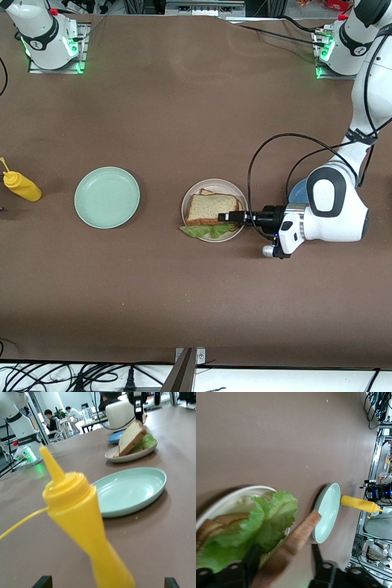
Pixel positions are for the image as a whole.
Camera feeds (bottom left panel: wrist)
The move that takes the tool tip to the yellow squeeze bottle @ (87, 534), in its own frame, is 0.013 m to the left, 0.049 m up and 0.034 m back.
